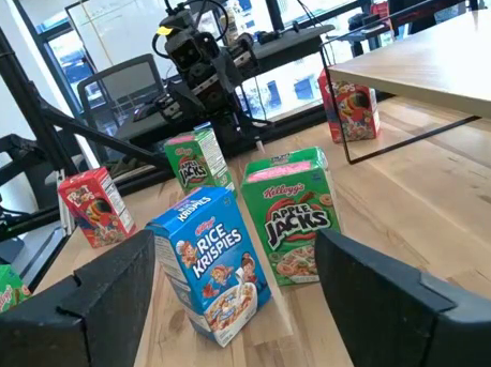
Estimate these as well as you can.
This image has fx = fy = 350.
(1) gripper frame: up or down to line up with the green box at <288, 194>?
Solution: Down.
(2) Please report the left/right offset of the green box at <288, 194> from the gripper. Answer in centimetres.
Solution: 6.0 centimetres to the right.
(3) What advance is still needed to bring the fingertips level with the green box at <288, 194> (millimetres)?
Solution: 177 millimetres.
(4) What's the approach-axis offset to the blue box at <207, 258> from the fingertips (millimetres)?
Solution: 151 millimetres.
